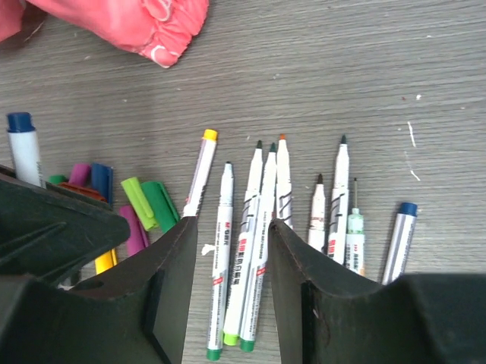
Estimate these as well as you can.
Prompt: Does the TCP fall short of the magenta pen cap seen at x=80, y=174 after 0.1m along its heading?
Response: No.

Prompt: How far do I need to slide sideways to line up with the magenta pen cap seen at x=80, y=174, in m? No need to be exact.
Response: 0.11m to the left.

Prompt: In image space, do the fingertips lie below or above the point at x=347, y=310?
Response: Above.

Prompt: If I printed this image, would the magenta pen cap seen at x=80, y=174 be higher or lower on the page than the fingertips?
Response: Higher.

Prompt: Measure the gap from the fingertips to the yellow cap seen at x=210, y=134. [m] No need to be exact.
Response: 0.09m.

